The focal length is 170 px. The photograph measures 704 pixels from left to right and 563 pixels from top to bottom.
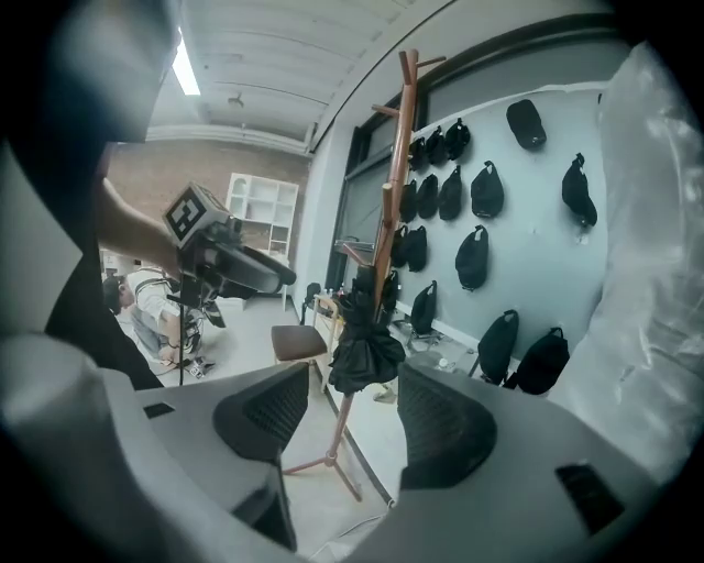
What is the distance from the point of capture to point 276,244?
97.21 inches

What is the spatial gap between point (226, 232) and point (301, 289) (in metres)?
1.923

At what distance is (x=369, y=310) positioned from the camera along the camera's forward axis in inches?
12.72

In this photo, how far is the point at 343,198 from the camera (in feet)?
5.913

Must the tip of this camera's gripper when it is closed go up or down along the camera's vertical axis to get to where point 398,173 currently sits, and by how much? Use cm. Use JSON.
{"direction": "up", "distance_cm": 28.4}

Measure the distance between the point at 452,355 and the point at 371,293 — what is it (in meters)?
0.881

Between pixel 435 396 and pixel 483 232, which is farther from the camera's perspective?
pixel 483 232

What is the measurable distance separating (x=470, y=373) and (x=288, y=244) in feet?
8.827

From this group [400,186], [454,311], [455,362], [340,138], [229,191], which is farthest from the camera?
[229,191]

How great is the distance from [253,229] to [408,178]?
2.279 meters

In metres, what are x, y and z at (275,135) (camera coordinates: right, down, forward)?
(-1.217, -2.297, 1.957)

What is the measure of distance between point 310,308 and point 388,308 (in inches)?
36.04

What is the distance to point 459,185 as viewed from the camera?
2.174 feet

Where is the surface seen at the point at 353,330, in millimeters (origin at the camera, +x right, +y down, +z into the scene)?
(0, 94, 320)

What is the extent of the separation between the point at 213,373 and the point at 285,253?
6.418 ft

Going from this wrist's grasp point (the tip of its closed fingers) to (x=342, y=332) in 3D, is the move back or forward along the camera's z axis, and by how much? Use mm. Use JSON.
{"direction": "forward", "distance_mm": 240}

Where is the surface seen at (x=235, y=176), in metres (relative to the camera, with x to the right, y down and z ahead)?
(-1.720, -1.557, 1.894)

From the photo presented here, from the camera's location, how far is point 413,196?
0.927 m

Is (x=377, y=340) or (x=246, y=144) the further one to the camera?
(x=246, y=144)

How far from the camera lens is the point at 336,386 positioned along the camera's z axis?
0.339 metres

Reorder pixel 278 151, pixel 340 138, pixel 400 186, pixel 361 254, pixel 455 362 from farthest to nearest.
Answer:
pixel 278 151, pixel 340 138, pixel 361 254, pixel 455 362, pixel 400 186

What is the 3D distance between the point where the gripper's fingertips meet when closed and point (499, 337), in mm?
681

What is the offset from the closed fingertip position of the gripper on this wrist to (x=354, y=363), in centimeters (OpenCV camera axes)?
(0.9, 10.2, 19.3)

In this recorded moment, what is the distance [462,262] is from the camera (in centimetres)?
64.1

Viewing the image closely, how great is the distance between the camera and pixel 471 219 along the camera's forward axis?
65.9cm

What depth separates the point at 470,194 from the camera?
654 mm

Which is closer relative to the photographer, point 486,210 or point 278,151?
point 486,210
